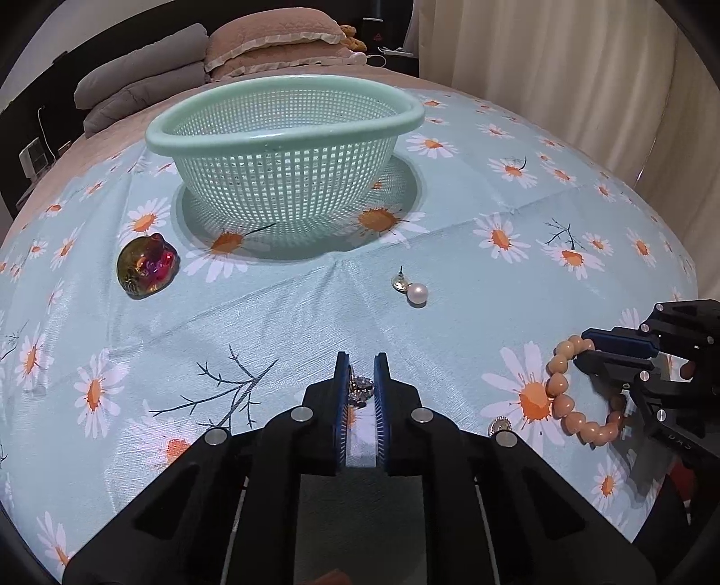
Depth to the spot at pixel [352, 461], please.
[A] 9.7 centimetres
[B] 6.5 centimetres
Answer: [A]
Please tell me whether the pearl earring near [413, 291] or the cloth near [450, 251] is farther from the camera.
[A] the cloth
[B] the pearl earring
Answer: [A]
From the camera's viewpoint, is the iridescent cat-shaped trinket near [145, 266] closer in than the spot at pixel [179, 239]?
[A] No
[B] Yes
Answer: [B]
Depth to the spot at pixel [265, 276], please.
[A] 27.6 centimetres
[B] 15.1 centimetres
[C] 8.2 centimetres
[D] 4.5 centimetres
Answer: [B]
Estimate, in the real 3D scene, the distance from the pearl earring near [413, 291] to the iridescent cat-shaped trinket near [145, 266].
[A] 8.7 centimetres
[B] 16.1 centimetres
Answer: [B]
